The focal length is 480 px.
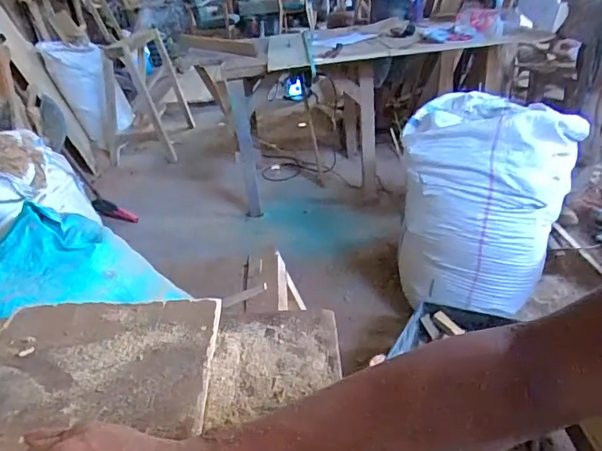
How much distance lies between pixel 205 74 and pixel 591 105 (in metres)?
1.61

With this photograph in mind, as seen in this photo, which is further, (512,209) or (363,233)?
(363,233)

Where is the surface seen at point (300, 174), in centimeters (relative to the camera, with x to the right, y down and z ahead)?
(-0.3, -26.4, 247.9)

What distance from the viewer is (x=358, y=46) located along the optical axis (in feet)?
5.98

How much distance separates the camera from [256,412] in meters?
0.42

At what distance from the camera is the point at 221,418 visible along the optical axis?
1.337 ft

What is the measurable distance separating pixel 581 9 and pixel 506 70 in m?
0.89

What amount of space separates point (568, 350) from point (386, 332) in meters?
1.35

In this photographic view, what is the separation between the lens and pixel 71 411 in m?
0.41

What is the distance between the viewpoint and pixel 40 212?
1201 millimetres

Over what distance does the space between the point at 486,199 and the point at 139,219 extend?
1.57m

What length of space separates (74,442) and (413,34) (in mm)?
1880

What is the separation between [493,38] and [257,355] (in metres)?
1.66

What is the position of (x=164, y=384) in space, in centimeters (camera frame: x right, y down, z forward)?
(-12.6, 14.7, 43.6)

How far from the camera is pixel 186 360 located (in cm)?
46.0

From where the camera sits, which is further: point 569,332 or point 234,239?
point 234,239

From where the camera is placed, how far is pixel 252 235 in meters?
2.14

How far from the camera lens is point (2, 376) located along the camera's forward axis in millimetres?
449

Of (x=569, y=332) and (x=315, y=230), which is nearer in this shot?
(x=569, y=332)

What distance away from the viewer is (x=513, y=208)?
51.94 inches

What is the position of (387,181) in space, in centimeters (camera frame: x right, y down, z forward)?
(40.2, -20.3, 223.4)

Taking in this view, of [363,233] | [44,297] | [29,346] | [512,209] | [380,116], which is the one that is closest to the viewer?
[29,346]

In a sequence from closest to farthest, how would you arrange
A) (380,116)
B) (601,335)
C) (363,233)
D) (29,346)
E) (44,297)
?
(601,335), (29,346), (44,297), (363,233), (380,116)
